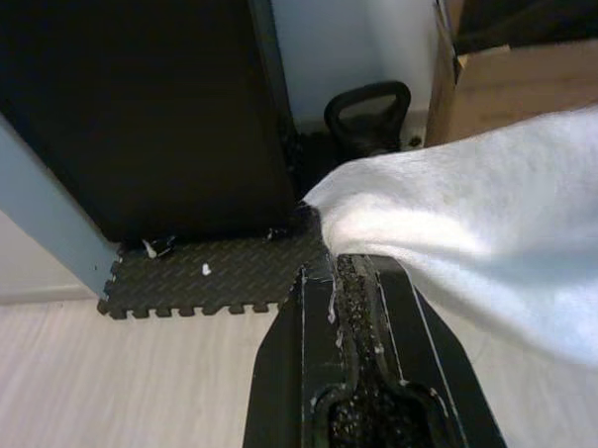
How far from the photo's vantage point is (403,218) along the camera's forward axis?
0.324 feet

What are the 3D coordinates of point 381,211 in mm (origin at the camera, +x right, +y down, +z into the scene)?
(20, -3, 100)

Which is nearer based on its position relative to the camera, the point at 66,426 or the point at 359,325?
the point at 359,325

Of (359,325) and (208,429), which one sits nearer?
(359,325)

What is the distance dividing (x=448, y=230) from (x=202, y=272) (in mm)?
880

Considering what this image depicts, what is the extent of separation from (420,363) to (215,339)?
0.85m

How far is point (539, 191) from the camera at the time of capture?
9.5cm

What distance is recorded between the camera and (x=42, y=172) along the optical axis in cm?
80.9

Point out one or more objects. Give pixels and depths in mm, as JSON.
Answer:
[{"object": "white cloth", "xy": [479, 252], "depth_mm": 99}]

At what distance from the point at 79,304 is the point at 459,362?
1.06 metres

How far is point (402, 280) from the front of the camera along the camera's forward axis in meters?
0.08

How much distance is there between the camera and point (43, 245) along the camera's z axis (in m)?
0.81

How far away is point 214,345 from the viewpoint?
853mm

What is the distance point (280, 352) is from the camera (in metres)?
0.07

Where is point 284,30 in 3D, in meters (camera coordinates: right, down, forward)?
(-0.032, -0.432, 0.899)

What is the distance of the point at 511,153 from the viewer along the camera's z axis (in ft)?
0.31

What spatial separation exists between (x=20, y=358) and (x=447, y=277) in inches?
42.93
